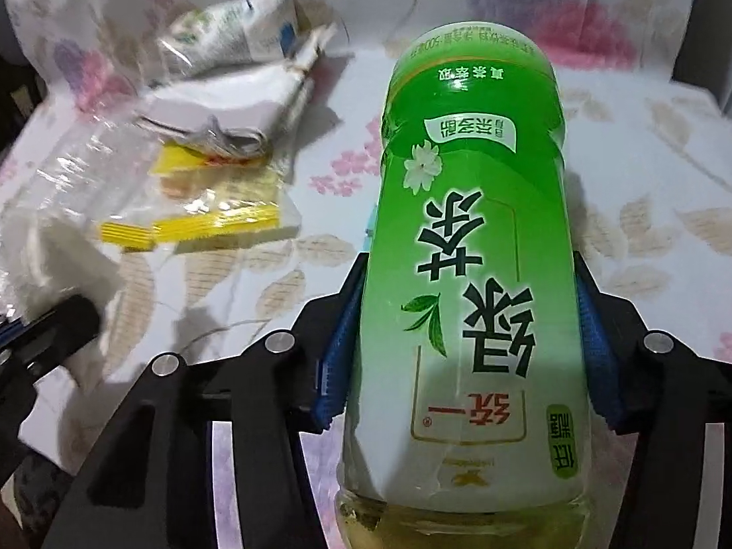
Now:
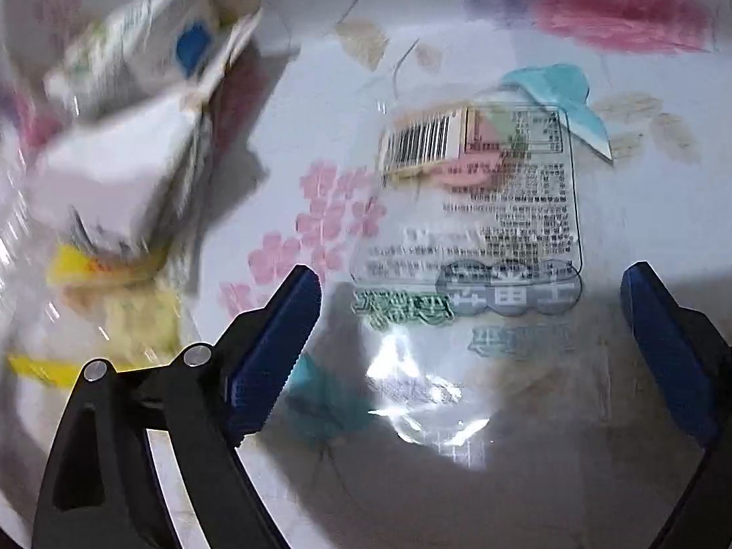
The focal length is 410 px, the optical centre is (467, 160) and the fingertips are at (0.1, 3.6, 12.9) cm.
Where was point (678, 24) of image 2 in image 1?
[615, 56]
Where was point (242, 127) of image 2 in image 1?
[320, 95]
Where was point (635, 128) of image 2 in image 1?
[573, 107]
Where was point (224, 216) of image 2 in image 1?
[312, 142]
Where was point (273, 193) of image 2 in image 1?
[347, 131]
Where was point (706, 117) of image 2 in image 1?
[620, 103]
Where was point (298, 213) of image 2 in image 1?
[366, 141]
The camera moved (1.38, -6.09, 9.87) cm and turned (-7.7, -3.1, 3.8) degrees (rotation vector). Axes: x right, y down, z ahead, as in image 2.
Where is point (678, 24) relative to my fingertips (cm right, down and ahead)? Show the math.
In image 1: (615, 56)
Lens distortion: too large to triangulate
Depth: about 19.6 cm
Right of the camera: about 11.7 cm
Down from the camera: about -7.5 cm
Offset = (right, down, depth) - fingertips = (11.7, -7.5, 19.6) - (0.1, 3.6, 12.9) = (11.6, -11.1, 6.7) cm
Between the fingers? no
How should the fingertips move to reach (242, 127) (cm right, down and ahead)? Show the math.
In image 1: (320, 95)
Lens distortion: too large to triangulate
Depth: about 17.6 cm
Right of the camera: about -10.8 cm
Down from the camera: about -1.6 cm
Offset = (right, down, depth) - fingertips = (-10.8, -1.6, 17.6) - (0.1, 3.6, 12.9) = (-10.9, -5.2, 4.7) cm
Between the fingers? no
